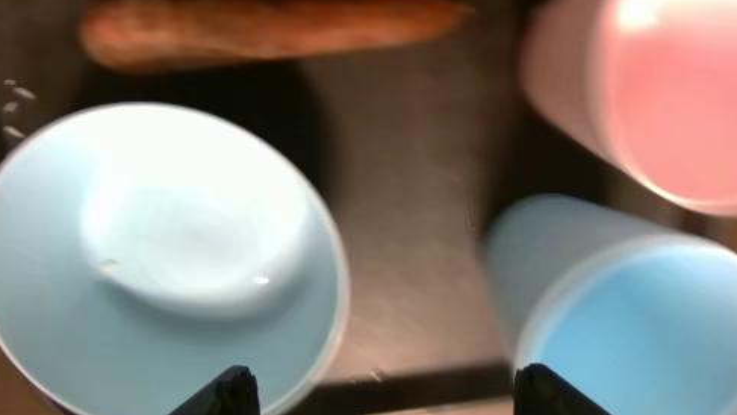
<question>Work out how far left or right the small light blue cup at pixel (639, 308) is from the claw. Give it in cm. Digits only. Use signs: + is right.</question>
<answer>9.1</answer>
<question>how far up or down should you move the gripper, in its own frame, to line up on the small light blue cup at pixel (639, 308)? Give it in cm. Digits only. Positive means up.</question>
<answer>-3.2</answer>
